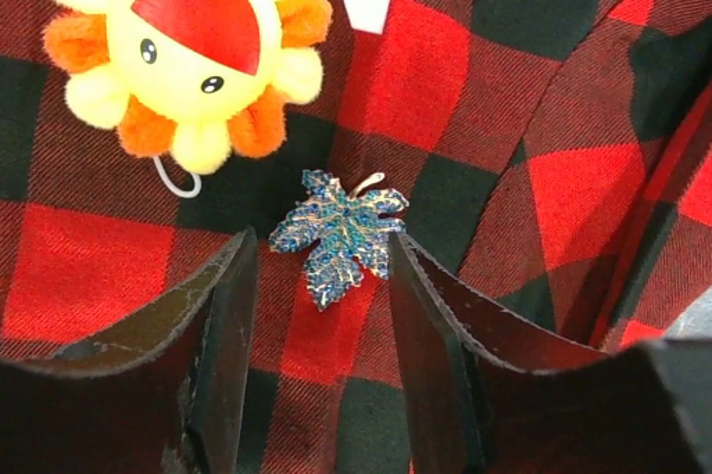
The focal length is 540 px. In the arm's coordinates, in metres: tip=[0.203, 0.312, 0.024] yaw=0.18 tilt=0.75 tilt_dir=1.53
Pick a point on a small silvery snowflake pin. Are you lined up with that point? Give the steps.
Small silvery snowflake pin: at (336, 218)
Spot straight below the gripper: (319, 242)
Offset right in the image: about 0.005 m
Offset up in the image: about 0.007 m
Image right, in the arm's axes = (cos(yaw), sin(yaw)) = (cos(0.18), sin(0.18)) = (0.984, 0.179)
Image up, in the arm's axes = (-sin(yaw), cos(yaw)) = (-0.179, 0.984)
Move = offset right * image right + offset up * image up = 0.005 * (0.984, 0.179) + 0.007 * (-0.179, 0.984) = (0.004, 0.008) m
Goal = tip + move = (0.203, 0.312) + (0.004, 0.008) = (0.207, 0.320) m
Length of the move = sqrt(0.004^2 + 0.008^2) = 0.009 m
Lined up (within 0.02 m)? 0.009 < 0.02, so yes
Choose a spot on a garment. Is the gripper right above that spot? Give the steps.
Garment: at (558, 82)
Spot straight below the gripper: (319, 242)
Offset right in the image: about 0.074 m
Offset up in the image: about 0.044 m
Image right, in the arm's axes = (cos(yaw), sin(yaw)) = (cos(0.18), sin(0.18)) = (0.984, 0.179)
Image up, in the arm's axes = (-sin(yaw), cos(yaw)) = (-0.179, 0.984)
Move = offset right * image right + offset up * image up = 0.074 * (0.984, 0.179) + 0.044 * (-0.179, 0.984) = (0.065, 0.057) m
Goal = tip + move = (0.203, 0.312) + (0.065, 0.057) = (0.268, 0.369) m
Length of the move = sqrt(0.065^2 + 0.057^2) = 0.086 m
Lined up (within 0.02 m)? 0.086 >= 0.02, so no
